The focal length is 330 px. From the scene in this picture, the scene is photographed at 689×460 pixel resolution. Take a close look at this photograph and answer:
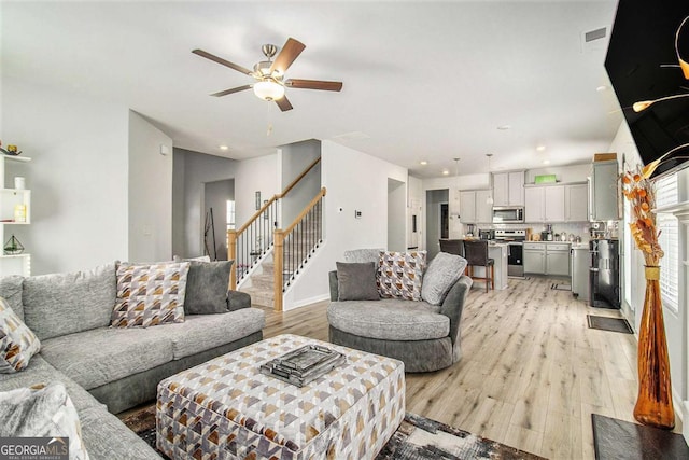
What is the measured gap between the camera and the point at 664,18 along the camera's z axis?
1.39m

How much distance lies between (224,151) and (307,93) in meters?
3.39

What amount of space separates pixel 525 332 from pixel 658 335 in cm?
194

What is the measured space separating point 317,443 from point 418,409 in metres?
1.10

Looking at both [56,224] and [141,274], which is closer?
[141,274]

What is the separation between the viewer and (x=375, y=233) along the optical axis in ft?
22.8

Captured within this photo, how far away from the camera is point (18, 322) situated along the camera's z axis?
1817 mm

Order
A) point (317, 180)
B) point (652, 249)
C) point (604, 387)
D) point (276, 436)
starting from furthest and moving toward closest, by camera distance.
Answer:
point (317, 180)
point (604, 387)
point (652, 249)
point (276, 436)

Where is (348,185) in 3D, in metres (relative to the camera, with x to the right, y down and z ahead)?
(0.07, -0.82, 6.04)

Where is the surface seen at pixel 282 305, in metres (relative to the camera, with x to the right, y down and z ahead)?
(-0.91, 1.10, 4.78)

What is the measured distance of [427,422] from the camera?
1.96 meters

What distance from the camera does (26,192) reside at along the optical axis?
3.15m

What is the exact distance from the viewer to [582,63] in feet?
9.41

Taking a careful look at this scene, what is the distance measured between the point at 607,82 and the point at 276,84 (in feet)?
10.5

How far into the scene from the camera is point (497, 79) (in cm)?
318

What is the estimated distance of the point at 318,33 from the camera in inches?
96.7

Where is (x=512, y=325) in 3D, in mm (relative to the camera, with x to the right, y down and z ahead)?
(2058, 1170, 3988)

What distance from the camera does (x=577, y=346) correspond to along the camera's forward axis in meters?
3.32

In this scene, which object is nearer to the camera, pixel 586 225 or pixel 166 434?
pixel 166 434

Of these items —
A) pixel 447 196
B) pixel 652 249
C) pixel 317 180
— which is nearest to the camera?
pixel 652 249

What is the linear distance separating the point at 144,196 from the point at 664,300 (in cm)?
543

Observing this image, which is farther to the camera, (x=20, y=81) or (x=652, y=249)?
(x=20, y=81)

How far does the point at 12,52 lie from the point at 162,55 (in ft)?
4.17
